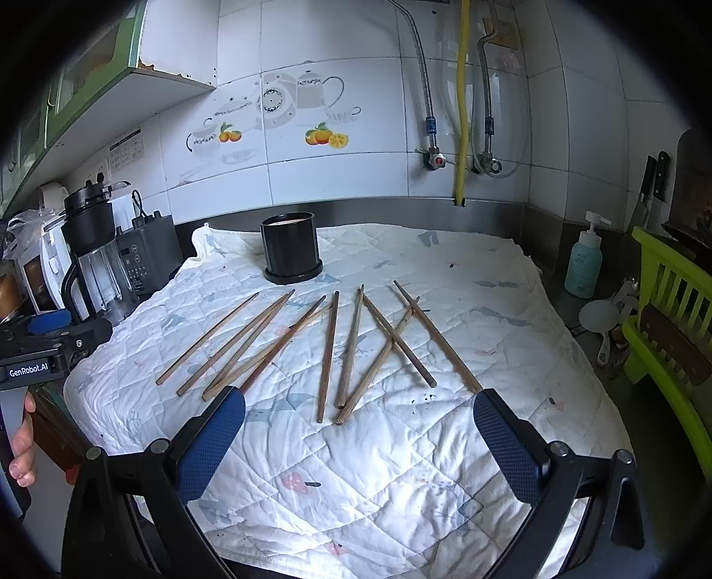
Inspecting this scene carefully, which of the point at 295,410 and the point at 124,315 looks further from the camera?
the point at 124,315

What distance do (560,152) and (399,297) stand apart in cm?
49.2

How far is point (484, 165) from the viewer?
1.668ft

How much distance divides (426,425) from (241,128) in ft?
2.326

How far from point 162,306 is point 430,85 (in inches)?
29.58

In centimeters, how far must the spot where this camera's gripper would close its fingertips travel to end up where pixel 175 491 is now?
9.7

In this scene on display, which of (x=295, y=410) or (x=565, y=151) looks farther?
(x=565, y=151)

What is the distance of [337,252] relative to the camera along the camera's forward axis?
1.985ft

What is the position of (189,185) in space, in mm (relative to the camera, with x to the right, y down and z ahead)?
(-462, -336, 590)

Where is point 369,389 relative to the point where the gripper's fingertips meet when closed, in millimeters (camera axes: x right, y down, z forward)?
(11, 44, 131)

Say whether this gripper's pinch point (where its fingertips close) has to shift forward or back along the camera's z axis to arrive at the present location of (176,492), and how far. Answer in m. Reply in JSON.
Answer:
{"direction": "back", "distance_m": 0.083}

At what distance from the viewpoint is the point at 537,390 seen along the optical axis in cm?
23.0

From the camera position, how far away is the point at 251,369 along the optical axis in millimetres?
290

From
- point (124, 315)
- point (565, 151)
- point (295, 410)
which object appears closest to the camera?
point (295, 410)

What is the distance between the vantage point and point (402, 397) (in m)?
0.244

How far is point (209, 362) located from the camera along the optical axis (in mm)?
301

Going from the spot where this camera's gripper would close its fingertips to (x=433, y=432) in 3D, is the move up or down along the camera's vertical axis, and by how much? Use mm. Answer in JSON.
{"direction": "down", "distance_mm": 69}

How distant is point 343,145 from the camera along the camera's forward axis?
55.0cm

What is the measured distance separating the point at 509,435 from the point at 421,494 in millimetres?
159

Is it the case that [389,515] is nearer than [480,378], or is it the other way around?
[389,515]

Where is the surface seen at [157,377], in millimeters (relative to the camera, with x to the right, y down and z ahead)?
(-258, 91, 275)

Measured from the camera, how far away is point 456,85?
1.474 ft

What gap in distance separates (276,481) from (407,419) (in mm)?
128

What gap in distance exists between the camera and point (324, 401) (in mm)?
247

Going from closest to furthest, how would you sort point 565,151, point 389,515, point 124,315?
point 389,515, point 565,151, point 124,315

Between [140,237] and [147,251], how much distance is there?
3.7 cm

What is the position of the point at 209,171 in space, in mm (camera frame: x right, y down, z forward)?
(-387, -357, 574)
